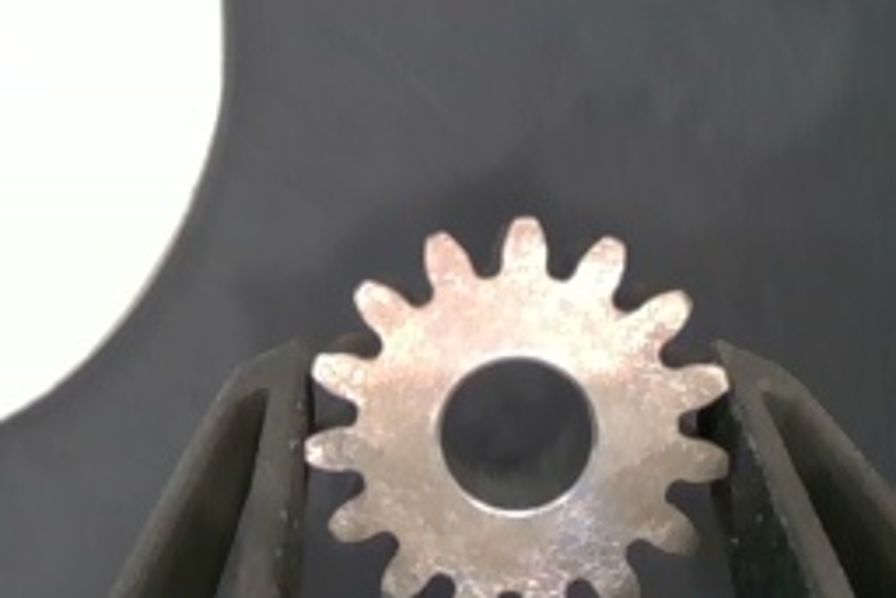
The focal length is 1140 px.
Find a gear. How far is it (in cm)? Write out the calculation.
Location: (512, 312)
Endpoints: (510, 591), (527, 217)
Size in the image = √((527 − 510)² + (591 − 217)²) = 374 px
Actual size ≈ 3.6 cm
Distance = focal length × actual size ÷ size in the image = 1140 × 3.6 ÷ 374 = 11.0 cm
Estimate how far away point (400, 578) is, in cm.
11.3
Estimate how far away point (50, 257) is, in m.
0.179
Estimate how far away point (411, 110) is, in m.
0.178
